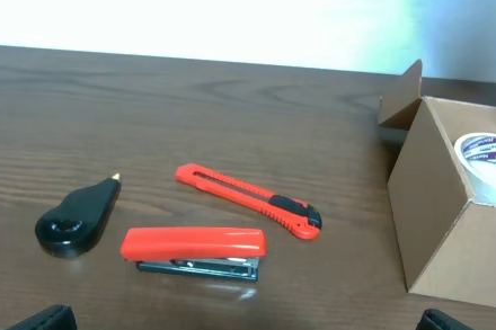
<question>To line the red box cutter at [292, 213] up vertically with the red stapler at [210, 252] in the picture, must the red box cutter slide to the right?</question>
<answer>No</answer>
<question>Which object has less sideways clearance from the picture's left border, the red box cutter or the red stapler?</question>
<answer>The red stapler</answer>
